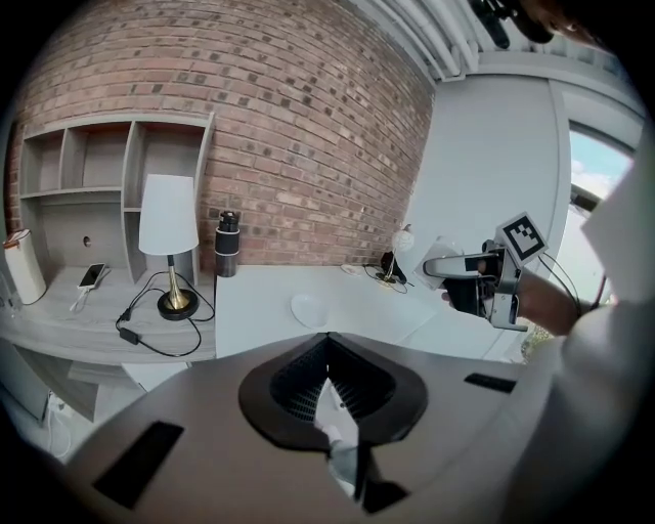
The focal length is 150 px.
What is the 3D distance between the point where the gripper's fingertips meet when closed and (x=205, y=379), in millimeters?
88

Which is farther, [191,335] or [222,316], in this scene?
[222,316]

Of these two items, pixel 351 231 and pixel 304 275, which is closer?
pixel 304 275

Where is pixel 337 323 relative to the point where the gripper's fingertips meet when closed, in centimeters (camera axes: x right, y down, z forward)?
(3.1, 16.9, 39.6)

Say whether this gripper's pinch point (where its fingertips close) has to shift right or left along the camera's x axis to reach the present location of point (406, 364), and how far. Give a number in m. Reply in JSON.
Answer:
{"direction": "right", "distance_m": 0.031}

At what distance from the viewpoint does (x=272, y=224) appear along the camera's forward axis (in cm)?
69.6

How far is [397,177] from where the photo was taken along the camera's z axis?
3.294 ft

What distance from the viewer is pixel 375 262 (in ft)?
4.161

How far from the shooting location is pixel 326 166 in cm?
70.8

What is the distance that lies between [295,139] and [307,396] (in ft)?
2.630

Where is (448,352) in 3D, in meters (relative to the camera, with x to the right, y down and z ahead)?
(0.962, 0.733, 0.912)

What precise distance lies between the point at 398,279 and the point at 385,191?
0.637 metres

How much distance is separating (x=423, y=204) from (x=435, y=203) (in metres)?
0.103

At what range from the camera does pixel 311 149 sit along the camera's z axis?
2.081 feet

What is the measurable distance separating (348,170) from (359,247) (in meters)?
0.520

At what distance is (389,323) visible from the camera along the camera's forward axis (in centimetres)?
57.5

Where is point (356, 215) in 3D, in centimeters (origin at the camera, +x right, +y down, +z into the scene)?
(19.5, -27.8, 94.8)

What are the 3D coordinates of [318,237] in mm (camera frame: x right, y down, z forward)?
(-40, -121, 868)

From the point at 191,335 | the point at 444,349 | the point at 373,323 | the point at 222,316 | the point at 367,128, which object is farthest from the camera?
the point at 444,349

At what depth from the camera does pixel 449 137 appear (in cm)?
86.9

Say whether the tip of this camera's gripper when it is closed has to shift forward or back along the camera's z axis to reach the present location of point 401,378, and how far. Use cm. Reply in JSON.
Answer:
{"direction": "back", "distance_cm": 5.8}

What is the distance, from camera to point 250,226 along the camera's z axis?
644 mm

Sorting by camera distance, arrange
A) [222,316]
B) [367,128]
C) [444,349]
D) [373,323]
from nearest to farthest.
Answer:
[222,316]
[373,323]
[367,128]
[444,349]

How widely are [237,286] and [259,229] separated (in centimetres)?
27.5

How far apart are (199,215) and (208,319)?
376 millimetres

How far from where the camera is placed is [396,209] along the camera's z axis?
1.144m

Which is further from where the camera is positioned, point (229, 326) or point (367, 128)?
point (367, 128)
